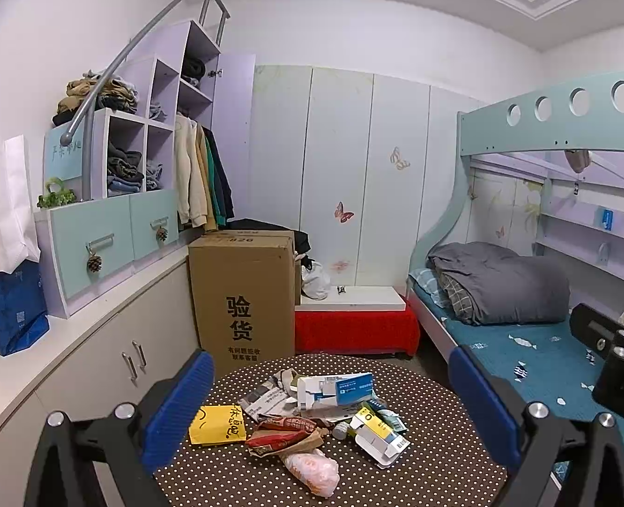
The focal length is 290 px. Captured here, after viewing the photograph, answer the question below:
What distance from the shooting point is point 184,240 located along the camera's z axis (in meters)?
1.34

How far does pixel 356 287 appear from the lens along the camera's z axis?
6.340ft

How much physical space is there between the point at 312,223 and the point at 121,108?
4.415 ft

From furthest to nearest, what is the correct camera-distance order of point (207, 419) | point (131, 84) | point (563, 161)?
point (563, 161) → point (131, 84) → point (207, 419)

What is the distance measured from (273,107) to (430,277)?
1.50 meters

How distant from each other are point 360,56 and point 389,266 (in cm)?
149.3

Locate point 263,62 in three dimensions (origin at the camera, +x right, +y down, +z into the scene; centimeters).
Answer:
(-34.1, -128.5, 159.3)

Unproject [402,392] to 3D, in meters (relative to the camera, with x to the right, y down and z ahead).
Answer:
(0.180, 0.278, 0.503)

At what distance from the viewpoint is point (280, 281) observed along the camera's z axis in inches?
47.05

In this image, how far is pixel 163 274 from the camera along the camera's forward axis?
3.204ft

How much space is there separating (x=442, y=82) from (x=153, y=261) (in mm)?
2074

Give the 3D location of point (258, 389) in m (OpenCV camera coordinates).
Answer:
(-0.106, 0.258, 0.494)

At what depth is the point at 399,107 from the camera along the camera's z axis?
5.449ft

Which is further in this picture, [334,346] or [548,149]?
[334,346]

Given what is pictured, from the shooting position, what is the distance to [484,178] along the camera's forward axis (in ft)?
5.76

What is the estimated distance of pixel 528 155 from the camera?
4.301 feet

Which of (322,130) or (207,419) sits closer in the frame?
(207,419)

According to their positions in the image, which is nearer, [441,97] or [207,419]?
[207,419]

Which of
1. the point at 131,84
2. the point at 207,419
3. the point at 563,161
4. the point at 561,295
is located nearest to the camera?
the point at 207,419

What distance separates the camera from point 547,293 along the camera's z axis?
1.23 meters

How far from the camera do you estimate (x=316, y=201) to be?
5.991ft

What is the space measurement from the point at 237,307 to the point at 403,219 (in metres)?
1.23

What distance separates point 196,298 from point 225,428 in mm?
923
